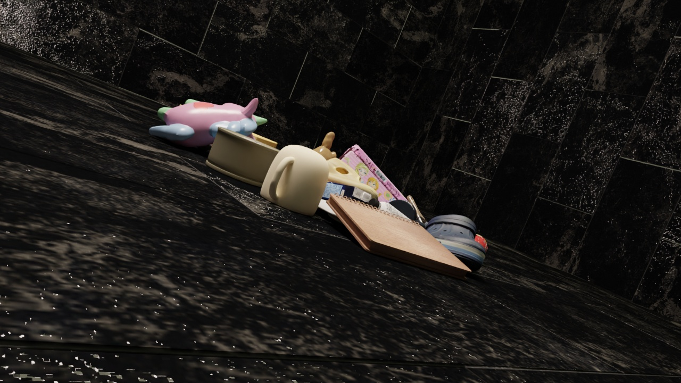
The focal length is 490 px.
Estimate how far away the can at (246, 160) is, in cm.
91.8
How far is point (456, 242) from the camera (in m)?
0.91
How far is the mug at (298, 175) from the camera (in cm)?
79.0
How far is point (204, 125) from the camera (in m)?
0.97
